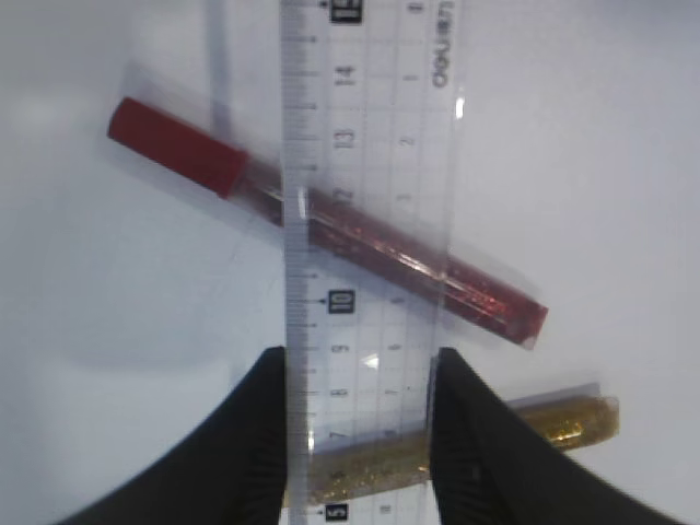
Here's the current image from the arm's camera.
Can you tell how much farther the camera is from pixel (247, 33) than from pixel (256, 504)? 0.050 m.
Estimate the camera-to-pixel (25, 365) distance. 0.163 m.
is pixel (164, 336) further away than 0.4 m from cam No.
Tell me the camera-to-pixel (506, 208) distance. 0.154 m.
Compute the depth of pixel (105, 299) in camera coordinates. 0.158 m.
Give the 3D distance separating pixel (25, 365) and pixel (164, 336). 0.043 m.
